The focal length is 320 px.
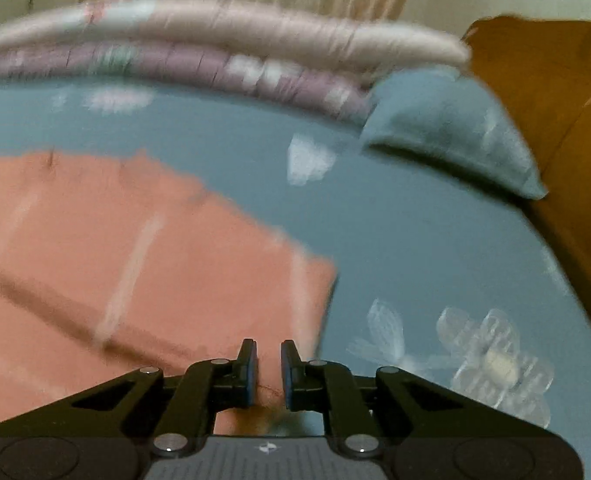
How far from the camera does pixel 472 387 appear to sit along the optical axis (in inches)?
8.83

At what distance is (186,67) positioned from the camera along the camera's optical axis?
2.017 ft

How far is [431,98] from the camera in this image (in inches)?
21.89

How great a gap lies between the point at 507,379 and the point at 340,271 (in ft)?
0.648

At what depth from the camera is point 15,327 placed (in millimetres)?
149

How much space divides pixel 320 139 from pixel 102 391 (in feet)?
1.775

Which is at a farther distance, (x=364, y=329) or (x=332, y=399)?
(x=364, y=329)

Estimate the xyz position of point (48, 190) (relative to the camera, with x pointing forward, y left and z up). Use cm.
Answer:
(26.5, 25.5, 6.0)

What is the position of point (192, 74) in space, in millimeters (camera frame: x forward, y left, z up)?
(621, 215, 369)

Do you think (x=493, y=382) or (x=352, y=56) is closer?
(x=493, y=382)

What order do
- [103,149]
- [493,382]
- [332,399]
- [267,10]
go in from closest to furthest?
[332,399] → [493,382] → [103,149] → [267,10]

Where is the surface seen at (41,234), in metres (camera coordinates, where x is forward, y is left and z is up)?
(0.211, 0.210, 0.011)

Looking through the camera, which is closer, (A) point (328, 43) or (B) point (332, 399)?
(B) point (332, 399)

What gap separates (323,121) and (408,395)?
65.9 cm

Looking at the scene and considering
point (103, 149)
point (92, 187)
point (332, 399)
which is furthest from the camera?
point (103, 149)

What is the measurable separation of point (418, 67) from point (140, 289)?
0.717m

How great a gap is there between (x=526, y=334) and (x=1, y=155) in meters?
0.718

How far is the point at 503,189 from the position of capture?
2.077 feet

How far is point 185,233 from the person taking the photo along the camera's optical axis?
0.263 meters

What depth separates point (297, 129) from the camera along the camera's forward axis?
57.2 centimetres

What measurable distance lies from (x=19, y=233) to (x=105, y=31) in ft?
2.148

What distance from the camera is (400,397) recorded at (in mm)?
73

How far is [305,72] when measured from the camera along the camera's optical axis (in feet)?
2.139
